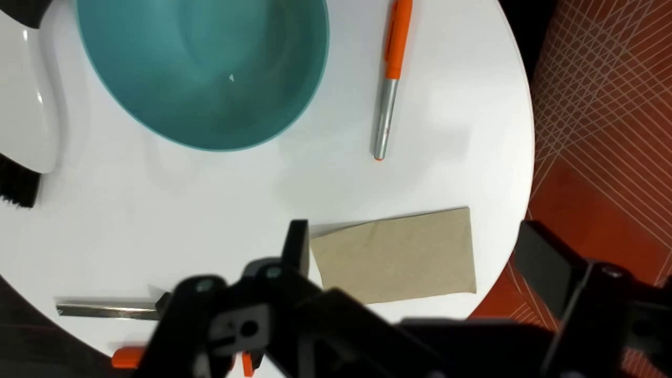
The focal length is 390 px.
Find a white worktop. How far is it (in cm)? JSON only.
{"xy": [220, 210], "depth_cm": 40.0}
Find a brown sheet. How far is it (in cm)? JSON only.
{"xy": [401, 257], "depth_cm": 41.9}
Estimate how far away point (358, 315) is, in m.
0.089
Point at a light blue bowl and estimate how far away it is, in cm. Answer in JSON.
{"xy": [205, 100], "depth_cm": 32.3}
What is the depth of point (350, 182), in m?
0.381
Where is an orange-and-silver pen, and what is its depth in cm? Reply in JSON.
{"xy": [391, 79], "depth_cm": 32.7}
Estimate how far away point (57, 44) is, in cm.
32.5
